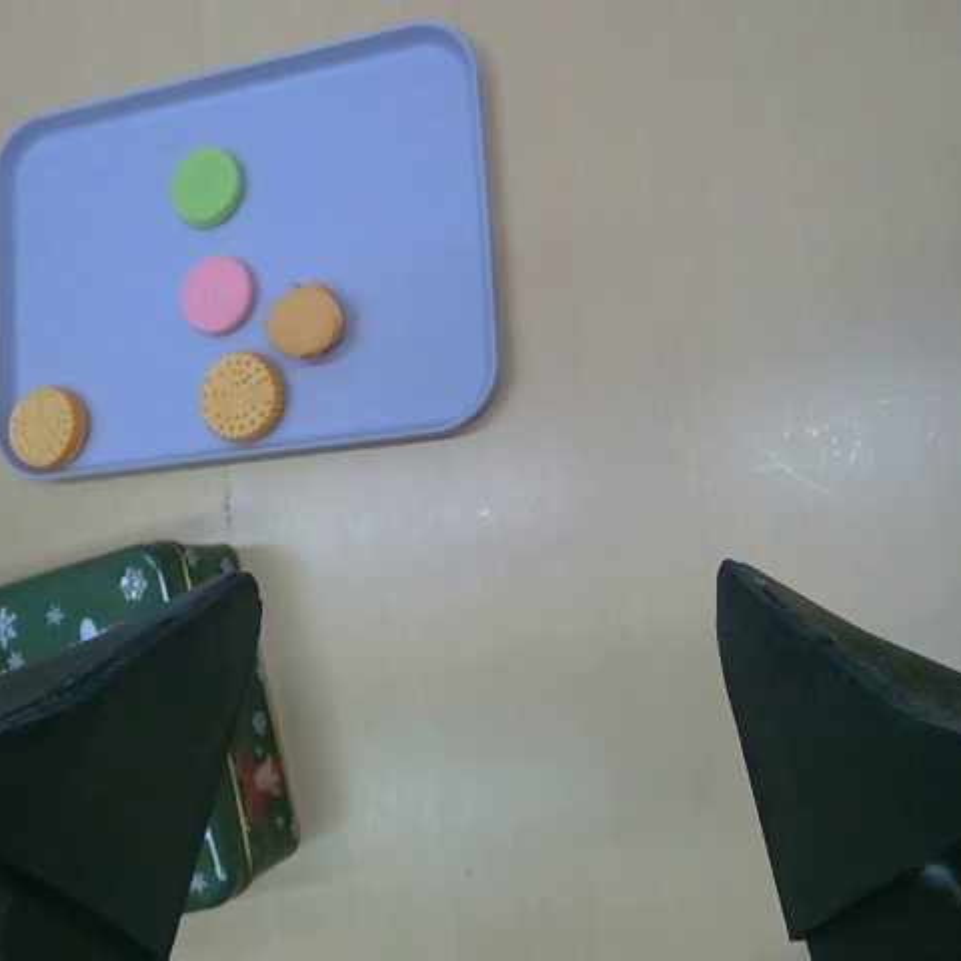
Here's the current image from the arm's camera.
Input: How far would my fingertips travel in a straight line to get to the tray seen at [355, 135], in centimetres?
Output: 36.8
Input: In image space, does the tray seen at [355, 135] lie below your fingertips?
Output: no
